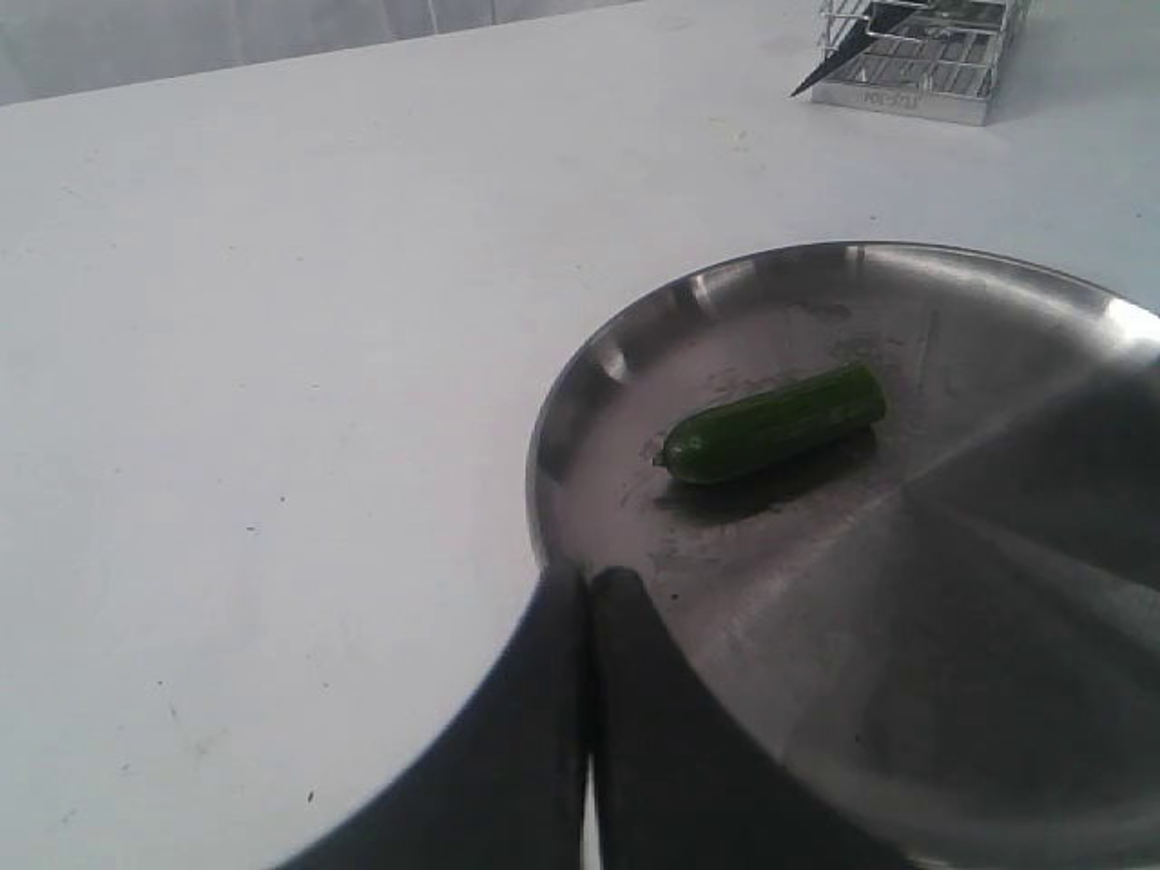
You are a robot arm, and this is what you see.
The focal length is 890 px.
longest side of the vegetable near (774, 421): 3 inches
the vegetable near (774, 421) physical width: 1 inch
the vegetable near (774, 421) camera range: 12 inches
